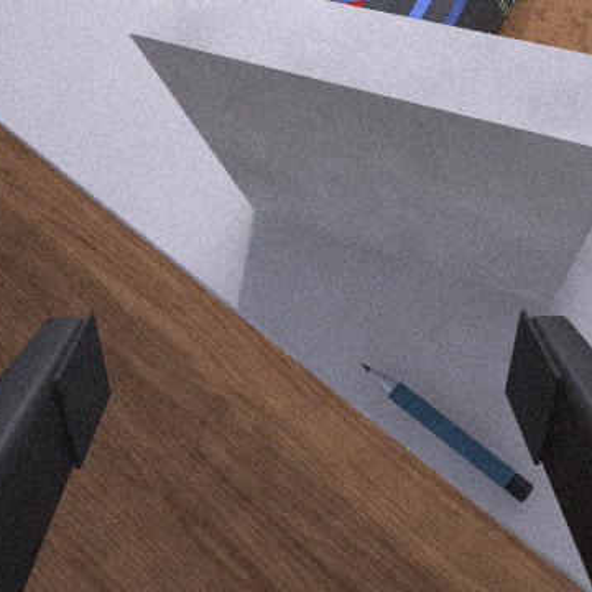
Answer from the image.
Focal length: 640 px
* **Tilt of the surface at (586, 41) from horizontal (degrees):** 0
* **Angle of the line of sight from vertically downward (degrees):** 21
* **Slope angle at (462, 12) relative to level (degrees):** 63
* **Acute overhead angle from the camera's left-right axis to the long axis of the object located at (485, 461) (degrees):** 41
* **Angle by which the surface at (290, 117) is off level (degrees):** 90
